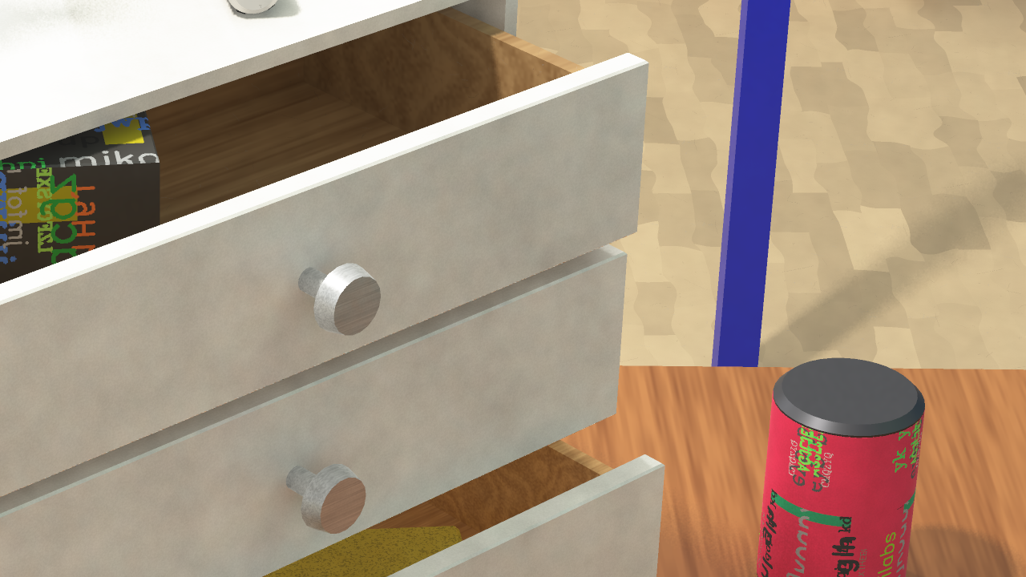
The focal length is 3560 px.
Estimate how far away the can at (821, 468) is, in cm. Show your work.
Actual size ≈ 7.3 cm
Edge pixels: (766, 464), (916, 477)
Size in the image = √((916 - 766)² + (477 - 464)²) = 151 px
Depth = focal length × actual size / size in the image = 3560 × 7.3 / 151 = 172.1 cm
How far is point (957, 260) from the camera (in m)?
3.553
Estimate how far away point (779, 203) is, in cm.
365.1
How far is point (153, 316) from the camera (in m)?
1.303
